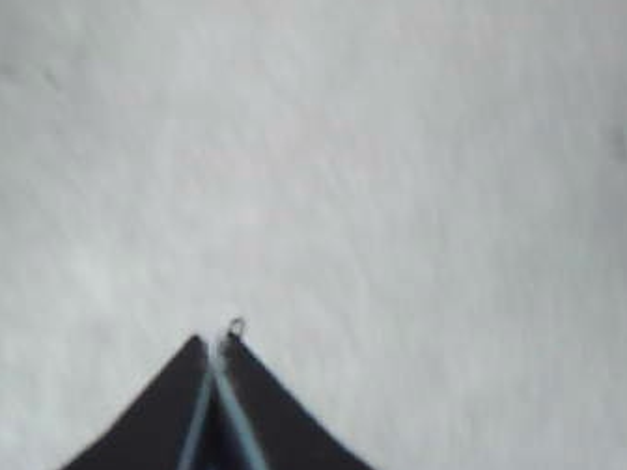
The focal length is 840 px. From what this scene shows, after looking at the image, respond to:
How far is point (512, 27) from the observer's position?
35.2 cm

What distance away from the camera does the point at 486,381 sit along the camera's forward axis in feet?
1.089

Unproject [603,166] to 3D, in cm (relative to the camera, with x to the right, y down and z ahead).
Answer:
(11.1, -2.7, 33.8)

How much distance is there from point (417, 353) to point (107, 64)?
189mm

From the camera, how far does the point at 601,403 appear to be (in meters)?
0.325

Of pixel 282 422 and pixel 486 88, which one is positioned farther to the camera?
pixel 486 88

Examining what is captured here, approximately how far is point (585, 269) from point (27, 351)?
23.2 cm

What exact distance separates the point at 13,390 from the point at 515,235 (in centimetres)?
22.1

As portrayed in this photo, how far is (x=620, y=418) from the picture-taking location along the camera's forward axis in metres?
0.323

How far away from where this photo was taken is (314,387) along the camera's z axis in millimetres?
341

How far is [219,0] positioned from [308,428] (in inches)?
12.05

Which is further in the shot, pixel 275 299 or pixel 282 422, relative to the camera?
pixel 275 299

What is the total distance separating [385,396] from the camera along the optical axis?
0.337 meters

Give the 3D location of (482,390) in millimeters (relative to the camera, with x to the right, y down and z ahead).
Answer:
(63, 59, 331)

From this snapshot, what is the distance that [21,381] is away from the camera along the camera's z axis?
361 millimetres

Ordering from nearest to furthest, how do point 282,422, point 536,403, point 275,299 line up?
1. point 282,422
2. point 536,403
3. point 275,299

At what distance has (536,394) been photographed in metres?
0.329

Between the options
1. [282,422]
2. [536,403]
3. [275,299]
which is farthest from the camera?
[275,299]

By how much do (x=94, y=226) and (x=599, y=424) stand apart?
0.217 m

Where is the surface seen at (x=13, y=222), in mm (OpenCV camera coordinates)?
(-137, -5, 373)

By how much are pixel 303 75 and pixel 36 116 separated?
12.7cm

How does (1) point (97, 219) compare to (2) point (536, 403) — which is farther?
(1) point (97, 219)

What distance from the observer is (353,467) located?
0.305ft
